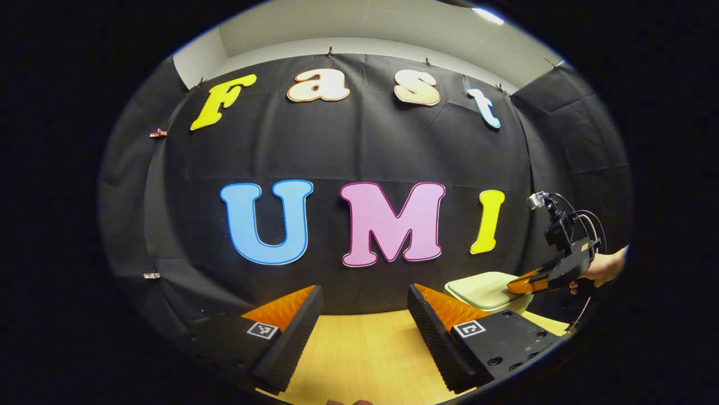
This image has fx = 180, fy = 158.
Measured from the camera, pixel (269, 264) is 21.0 inches away.
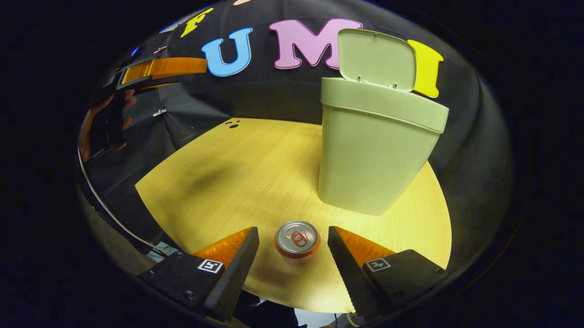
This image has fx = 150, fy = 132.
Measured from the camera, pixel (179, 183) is 15.5 inches away.
